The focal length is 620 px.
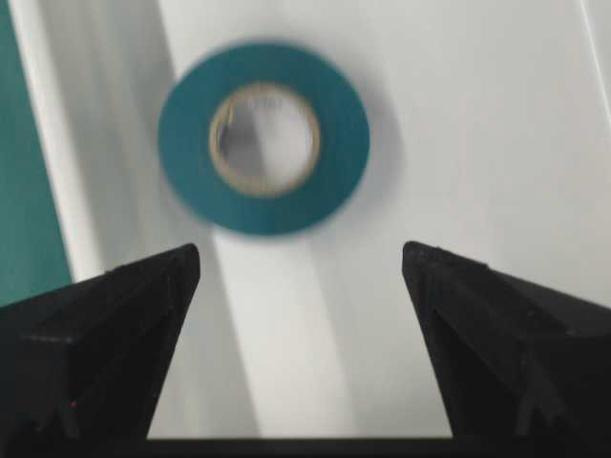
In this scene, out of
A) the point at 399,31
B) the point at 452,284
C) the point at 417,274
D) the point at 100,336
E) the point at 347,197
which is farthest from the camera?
the point at 399,31

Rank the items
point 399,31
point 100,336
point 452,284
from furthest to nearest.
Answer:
1. point 399,31
2. point 452,284
3. point 100,336

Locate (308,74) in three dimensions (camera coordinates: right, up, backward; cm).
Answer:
(0.2, 5.6, -21.1)

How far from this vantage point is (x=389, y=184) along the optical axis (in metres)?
0.233

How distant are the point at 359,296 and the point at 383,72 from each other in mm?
84

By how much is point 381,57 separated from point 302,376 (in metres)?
0.123

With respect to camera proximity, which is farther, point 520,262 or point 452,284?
point 520,262

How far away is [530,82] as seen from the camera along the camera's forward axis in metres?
0.238

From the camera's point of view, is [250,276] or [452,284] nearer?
[452,284]

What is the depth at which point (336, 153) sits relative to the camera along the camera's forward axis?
0.211 m

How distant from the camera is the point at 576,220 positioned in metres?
0.239

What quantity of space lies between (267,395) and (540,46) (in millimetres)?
168

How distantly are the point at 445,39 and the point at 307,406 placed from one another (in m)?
0.147

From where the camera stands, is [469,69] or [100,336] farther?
[469,69]

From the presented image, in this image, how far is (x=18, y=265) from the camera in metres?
0.222

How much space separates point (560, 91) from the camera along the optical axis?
23.9cm

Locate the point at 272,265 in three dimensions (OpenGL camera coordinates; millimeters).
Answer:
(-11, -10, -228)

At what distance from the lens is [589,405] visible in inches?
2.80

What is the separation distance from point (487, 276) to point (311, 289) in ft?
0.392

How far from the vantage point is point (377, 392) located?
23.1cm

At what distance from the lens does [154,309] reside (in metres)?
0.122

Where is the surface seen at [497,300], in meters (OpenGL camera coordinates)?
(0.032, -0.010, -0.100)

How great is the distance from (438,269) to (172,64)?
0.143m
